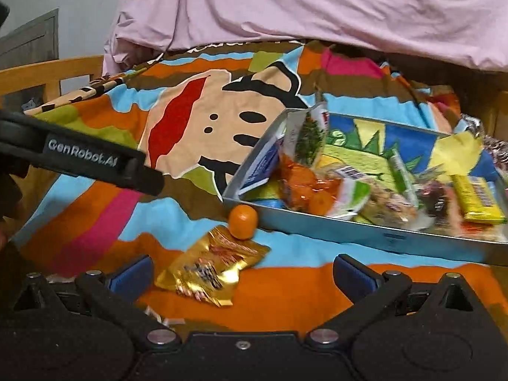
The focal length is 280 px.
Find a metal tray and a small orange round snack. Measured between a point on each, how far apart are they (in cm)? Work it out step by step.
Metal tray: at (370, 234), depth ~ 24.3 cm
Small orange round snack: at (243, 221), depth ~ 26.5 cm
Offset in the image plane ~ 12.2 cm
Depth offset = 26.5 - 24.3 = 2.2 cm
Straight-line distance = sqrt(offset in the image plane**2 + depth offset**2) = sqrt(12.2**2 + 2.2**2) = 12.4 cm
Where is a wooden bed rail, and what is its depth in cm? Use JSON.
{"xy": [40, 77], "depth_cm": 48.6}
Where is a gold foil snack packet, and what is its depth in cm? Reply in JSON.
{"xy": [212, 268], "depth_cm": 22.1}
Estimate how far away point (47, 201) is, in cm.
25.5
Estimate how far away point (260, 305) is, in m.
0.194
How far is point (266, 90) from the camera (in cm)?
48.7
